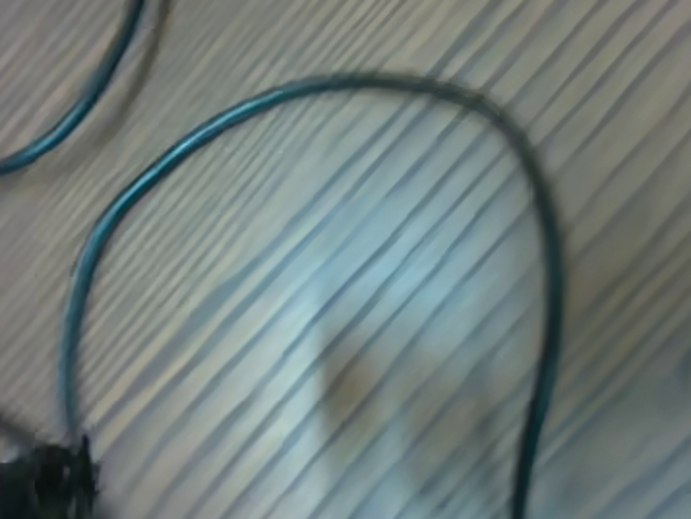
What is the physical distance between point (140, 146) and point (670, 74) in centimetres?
16.7

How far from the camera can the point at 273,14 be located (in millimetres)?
202

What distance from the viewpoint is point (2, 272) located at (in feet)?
0.731

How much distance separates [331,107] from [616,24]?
0.292 feet

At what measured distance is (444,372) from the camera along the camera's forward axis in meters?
0.187

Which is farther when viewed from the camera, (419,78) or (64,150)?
(64,150)

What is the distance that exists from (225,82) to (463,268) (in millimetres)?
97

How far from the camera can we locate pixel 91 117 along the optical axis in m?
0.217

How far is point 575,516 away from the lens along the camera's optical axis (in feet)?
0.580

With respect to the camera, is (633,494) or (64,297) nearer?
(633,494)

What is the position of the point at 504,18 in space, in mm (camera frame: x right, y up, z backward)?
(48, 73, -185)

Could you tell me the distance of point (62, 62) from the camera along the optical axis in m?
0.220

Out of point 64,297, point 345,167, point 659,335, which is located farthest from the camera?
point 64,297

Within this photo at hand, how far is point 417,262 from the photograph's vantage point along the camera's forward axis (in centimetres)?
19.0

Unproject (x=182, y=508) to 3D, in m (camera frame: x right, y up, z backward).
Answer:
(-0.051, -0.079, -0.205)

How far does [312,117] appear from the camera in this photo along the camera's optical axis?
7.82 inches

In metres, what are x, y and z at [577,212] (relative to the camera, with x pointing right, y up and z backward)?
(0.068, 0.014, -0.179)

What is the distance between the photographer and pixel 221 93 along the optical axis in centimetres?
20.6

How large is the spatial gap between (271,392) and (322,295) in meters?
0.034

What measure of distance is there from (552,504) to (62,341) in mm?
164

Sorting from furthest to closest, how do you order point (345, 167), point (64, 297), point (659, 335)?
point (64, 297)
point (345, 167)
point (659, 335)

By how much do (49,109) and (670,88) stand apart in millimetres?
200

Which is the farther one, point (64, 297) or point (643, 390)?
point (64, 297)
